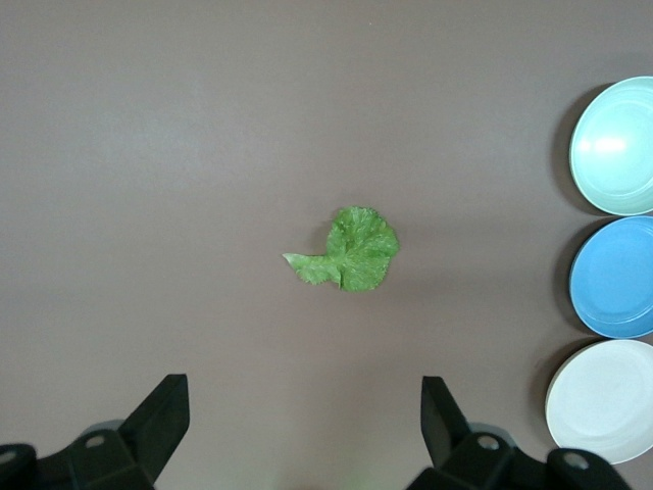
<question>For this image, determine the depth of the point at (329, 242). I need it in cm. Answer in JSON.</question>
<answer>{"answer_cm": 58.8}</answer>
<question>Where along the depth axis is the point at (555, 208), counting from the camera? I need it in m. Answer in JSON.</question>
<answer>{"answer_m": 0.608}</answer>
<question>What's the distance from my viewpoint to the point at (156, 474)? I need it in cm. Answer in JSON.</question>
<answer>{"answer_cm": 12.9}</answer>
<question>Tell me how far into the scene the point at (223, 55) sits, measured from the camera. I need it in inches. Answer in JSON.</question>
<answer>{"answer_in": 21.3}</answer>
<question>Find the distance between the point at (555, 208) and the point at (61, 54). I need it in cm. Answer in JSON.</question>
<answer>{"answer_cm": 74.3}</answer>
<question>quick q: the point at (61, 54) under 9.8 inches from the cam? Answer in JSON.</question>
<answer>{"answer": false}</answer>
